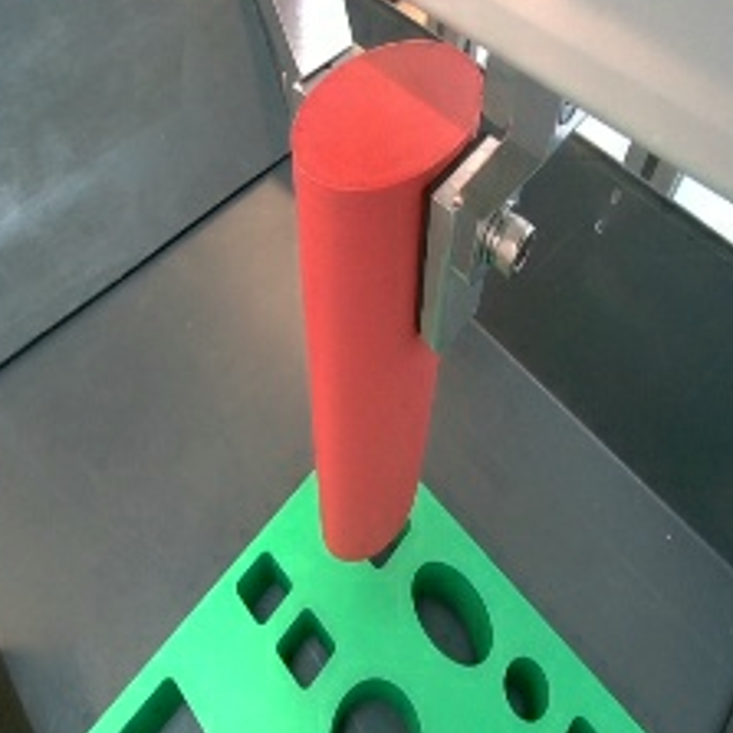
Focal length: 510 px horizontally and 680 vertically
Range to the spot at pixel (570, 557)?
A) 60.8 centimetres B) 95.9 centimetres C) 24.5 centimetres D) 38.6 centimetres
D
Checking: how far is the spot at pixel (241, 215) from my camera right now?
A) 53.4 centimetres B) 110.0 centimetres
A
How far apart are the spot at pixel (603, 254) and the spot at pixel (626, 267) in real space, point to point?
A) 1.8 centimetres B) 18.2 centimetres C) 8.4 centimetres D) 3.9 centimetres
A
Need depth of the spot at pixel (603, 254) from the camera.
A) 38.3 centimetres B) 18.5 centimetres C) 26.6 centimetres
A
Depth estimate for the spot at pixel (129, 373), please.
A) 194.0 centimetres B) 72.6 centimetres C) 44.4 centimetres D) 118.7 centimetres
C
Report the depth value at the spot at pixel (313, 330).
A) 50.0 centimetres B) 26.5 centimetres C) 14.0 centimetres D) 7.4 centimetres
C
At what distance from the camera does the spot at pixel (606, 511) appear?
A) 40.3 centimetres B) 75.3 centimetres C) 21.6 centimetres
A
How far off is the spot at pixel (626, 267) from whoever took this picture?
A) 37.4 centimetres B) 120.3 centimetres C) 67.0 centimetres
A
